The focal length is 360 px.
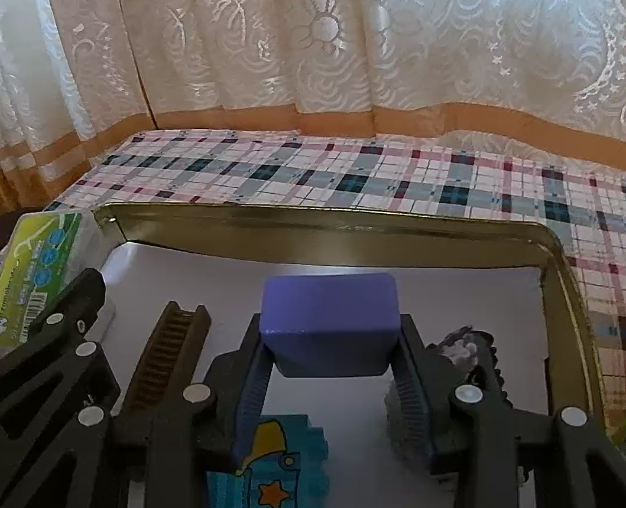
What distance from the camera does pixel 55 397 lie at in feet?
0.235

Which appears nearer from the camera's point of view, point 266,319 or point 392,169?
point 266,319

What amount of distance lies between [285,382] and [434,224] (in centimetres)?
10.6

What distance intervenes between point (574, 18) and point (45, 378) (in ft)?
1.234

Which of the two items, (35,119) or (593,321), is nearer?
(593,321)

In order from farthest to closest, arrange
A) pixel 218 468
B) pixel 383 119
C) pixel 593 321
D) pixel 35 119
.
pixel 35 119, pixel 383 119, pixel 593 321, pixel 218 468

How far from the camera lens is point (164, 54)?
36.1cm

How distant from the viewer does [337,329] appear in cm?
9.6

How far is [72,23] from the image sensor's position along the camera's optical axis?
0.330 meters

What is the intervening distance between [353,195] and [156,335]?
179mm

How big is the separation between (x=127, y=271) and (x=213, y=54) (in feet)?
0.852

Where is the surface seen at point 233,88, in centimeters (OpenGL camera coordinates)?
(-9.1, 18.5, -37.3)

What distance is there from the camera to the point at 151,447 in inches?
2.39

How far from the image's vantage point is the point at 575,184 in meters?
0.252

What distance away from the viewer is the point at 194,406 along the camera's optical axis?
74 millimetres

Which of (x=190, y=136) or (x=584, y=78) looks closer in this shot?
(x=584, y=78)

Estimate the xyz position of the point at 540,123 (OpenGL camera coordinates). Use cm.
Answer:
(21.1, 11.8, -27.3)

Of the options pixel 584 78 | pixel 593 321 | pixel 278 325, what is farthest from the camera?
pixel 584 78

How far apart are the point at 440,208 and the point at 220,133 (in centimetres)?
27.8

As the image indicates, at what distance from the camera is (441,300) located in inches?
7.10

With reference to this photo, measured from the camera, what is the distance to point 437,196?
10.48 inches

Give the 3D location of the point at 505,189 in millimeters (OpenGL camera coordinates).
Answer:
(154, 50, -259)

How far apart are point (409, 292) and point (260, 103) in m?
0.286
